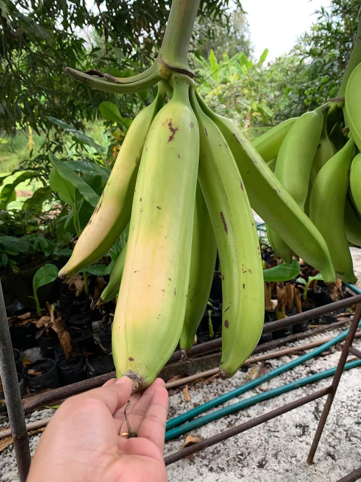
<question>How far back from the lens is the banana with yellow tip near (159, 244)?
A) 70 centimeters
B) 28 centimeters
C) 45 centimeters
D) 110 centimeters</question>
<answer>C</answer>
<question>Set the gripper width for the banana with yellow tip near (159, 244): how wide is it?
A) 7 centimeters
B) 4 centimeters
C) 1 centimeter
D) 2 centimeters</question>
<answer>A</answer>
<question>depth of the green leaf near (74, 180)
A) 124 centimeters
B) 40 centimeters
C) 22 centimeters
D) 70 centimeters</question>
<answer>A</answer>
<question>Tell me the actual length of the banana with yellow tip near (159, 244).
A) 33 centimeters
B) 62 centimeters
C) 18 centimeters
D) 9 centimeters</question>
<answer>A</answer>
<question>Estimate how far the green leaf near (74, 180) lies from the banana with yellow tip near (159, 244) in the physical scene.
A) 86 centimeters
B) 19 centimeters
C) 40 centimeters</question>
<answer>A</answer>
